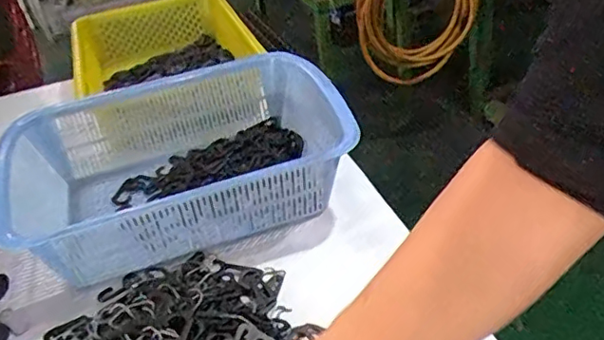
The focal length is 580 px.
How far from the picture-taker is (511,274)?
32.5cm

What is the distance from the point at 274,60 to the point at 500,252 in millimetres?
506

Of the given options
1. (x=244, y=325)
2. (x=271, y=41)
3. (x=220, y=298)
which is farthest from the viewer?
(x=271, y=41)

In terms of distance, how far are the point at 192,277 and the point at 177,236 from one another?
43mm

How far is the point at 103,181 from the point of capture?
72.4 cm

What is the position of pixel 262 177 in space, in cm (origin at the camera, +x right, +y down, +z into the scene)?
(-3.8, 0.7, 55.7)

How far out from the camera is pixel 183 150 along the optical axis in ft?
2.527

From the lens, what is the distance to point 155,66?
39.70 inches

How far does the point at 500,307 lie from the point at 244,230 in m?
0.334

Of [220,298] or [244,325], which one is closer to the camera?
[244,325]

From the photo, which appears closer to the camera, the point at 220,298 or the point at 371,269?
the point at 220,298

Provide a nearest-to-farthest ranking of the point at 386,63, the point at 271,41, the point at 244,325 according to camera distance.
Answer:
the point at 244,325 → the point at 386,63 → the point at 271,41

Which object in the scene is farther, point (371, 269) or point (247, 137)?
point (247, 137)

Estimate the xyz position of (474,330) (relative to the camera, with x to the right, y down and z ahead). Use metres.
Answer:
(0.098, 0.091, 0.328)

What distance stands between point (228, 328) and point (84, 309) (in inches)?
6.85

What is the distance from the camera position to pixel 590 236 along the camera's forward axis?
1.068ft

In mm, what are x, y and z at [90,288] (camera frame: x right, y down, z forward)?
(-208, 116, 579)

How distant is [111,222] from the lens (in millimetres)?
523

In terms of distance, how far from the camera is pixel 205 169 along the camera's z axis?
0.723m

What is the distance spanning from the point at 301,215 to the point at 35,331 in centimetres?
27.9

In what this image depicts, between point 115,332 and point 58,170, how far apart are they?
0.294 meters

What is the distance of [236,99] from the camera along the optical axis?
2.550 ft

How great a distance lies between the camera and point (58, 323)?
559mm
